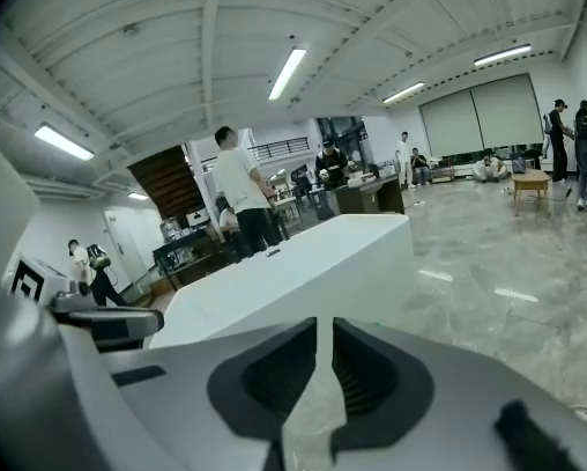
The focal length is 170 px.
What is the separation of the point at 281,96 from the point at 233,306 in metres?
4.121

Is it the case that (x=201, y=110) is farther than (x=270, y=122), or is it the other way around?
(x=270, y=122)

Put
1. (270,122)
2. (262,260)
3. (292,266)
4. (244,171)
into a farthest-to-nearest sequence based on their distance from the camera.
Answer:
1. (270,122)
2. (244,171)
3. (262,260)
4. (292,266)

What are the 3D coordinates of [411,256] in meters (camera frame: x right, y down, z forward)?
(0.751, 0.138, 0.955)

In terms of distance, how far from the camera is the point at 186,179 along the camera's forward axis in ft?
14.055

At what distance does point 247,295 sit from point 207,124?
3916mm

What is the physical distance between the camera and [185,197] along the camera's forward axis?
4.480 meters

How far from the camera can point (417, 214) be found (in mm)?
2418

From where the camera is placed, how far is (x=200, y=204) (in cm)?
466.3

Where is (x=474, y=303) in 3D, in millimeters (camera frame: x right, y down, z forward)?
(1109, 447, 704)

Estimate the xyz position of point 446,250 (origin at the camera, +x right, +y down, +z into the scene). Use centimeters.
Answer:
(147.4, 15.6, 130.5)

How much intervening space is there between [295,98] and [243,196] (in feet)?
8.458

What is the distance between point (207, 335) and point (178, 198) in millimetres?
4963

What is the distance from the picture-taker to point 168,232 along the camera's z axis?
4.202 m

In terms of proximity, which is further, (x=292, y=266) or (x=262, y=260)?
(x=262, y=260)

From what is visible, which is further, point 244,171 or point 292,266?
point 244,171

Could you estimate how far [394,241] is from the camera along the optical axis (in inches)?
34.10

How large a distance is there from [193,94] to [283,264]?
3.168 meters

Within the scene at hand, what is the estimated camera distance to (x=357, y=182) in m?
1.914

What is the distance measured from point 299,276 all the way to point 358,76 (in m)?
4.333

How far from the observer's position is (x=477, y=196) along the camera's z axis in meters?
2.106

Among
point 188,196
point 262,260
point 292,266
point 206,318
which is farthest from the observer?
point 188,196

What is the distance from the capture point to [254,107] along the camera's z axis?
336.5cm
